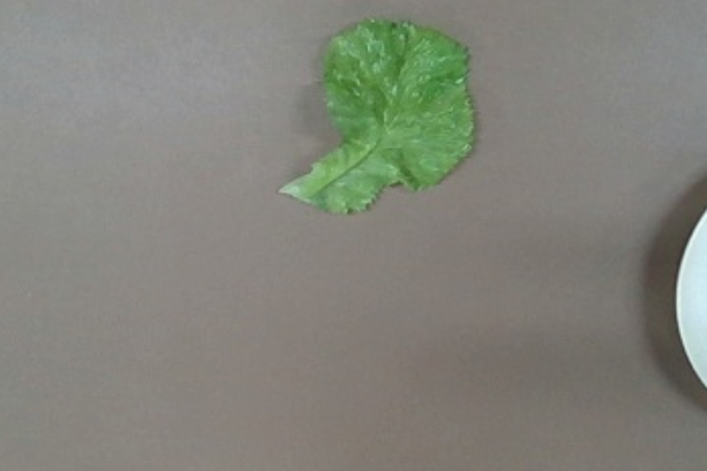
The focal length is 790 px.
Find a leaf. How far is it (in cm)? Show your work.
Position in the image: (393, 76)
Opposite edges: (362, 207), (423, 28)
Size in pixels = √((423 − 362)² + (207 − 28)²) = 189 px
True size ≈ 14.1 cm
Distance = focal length × true size / size in pixels = 790 × 14.1 / 189 = 58.9 cm
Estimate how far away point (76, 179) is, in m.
0.62
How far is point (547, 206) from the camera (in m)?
0.60
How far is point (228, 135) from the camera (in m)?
0.61
